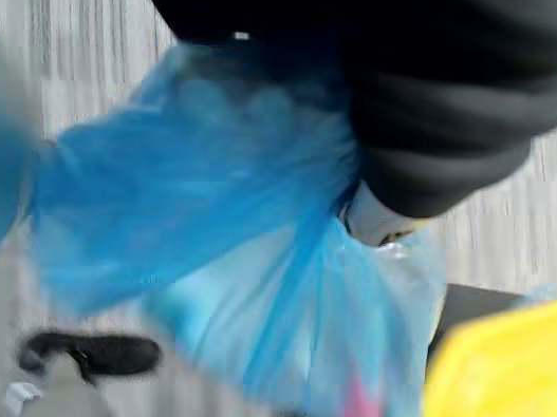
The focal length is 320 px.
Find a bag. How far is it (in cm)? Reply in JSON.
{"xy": [248, 201], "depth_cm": 10.4}
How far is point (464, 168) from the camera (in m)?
0.062
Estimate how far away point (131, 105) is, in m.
0.092
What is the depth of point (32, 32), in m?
0.478
